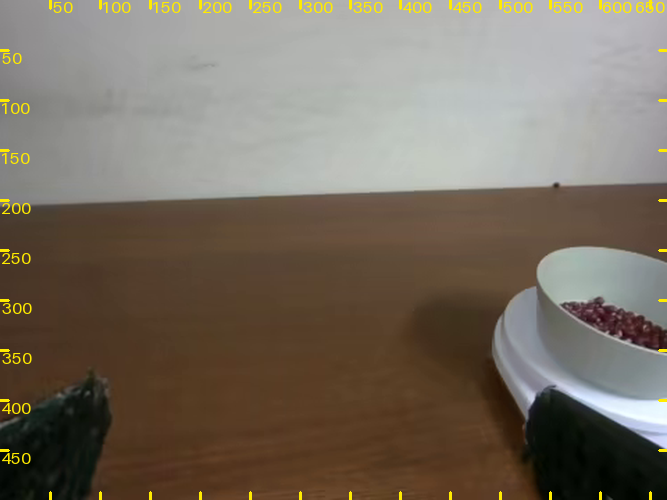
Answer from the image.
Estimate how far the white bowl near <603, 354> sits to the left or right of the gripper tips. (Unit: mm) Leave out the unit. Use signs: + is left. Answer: -165
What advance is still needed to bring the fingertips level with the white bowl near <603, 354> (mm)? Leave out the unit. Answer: 141
